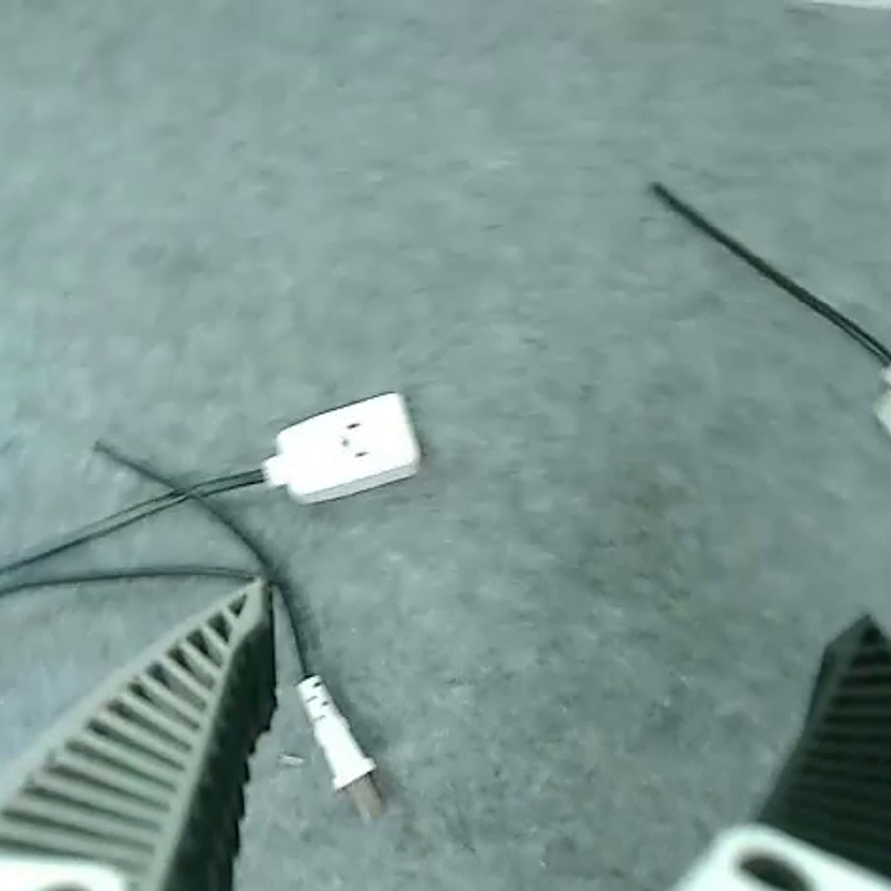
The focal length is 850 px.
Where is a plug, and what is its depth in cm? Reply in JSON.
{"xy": [352, 449], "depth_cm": 32.1}
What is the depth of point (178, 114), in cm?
39.7
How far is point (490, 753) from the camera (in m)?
0.31
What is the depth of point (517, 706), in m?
0.31
